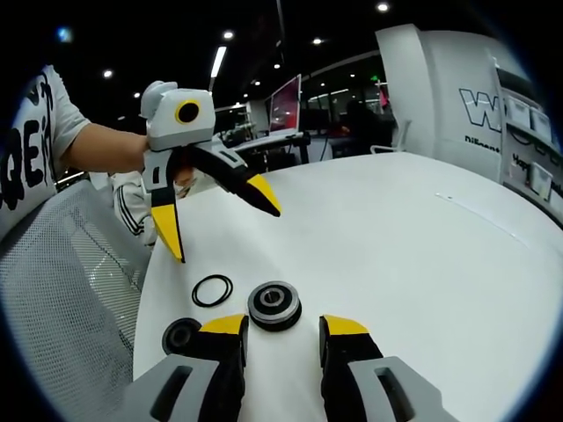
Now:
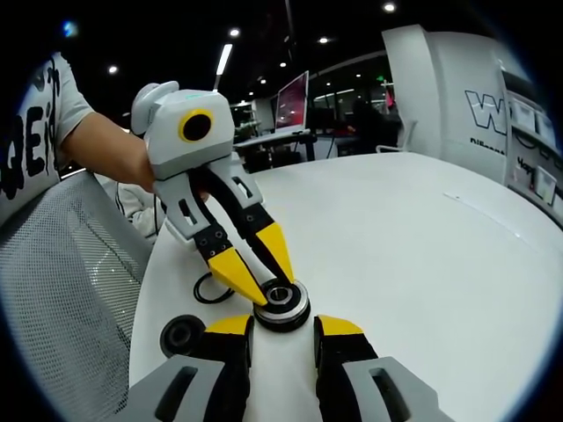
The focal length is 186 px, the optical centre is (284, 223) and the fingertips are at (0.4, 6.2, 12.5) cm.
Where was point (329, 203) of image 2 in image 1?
[322, 206]
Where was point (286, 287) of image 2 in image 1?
[278, 289]
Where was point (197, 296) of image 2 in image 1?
[195, 300]
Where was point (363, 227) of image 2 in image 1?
[355, 229]
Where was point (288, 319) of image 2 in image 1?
[281, 320]
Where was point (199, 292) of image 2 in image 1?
[197, 296]
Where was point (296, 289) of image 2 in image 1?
[288, 292]
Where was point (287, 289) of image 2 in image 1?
[279, 292]
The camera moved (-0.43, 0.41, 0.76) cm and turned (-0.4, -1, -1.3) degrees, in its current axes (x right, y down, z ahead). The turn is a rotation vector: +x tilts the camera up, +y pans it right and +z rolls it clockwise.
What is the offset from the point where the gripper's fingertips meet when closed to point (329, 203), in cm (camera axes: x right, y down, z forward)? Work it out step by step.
Match in image 1: (322, 206)
Lens distortion: small
Corrected for the turn = (322, 206) rotated by (0.4, 1, 1.3) degrees = (326, 206)
Shift in x = 326 − 329 = -3 px, too small to triangulate
Estimated depth ≈ 30.7 cm
Right of the camera ≈ 7.6 cm
Down from the camera ≈ -3.3 cm
Offset = (right, down, depth) − fingertips = (7.6, -3.3, 30.7) − (0.4, 6.2, 12.5) = (7.2, -9.5, 18.2) cm
Between the fingers? no
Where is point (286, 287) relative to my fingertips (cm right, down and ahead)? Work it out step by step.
Match in image 1: (278, 289)
Lens distortion: small
Corrected for the turn = (278, 289) rotated by (0.4, 1, 1.3) degrees = (280, 287)
Shift in x = 280 − 286 = -6 px, too small to triangulate
Estimated depth ≈ 13.4 cm
Right of the camera ≈ 0.1 cm
Down from the camera ≈ 4.8 cm
Offset = (right, down, depth) − fingertips = (0.1, 4.8, 13.4) − (0.4, 6.2, 12.5) = (-0.3, -1.4, 0.9) cm
Between the fingers? maybe
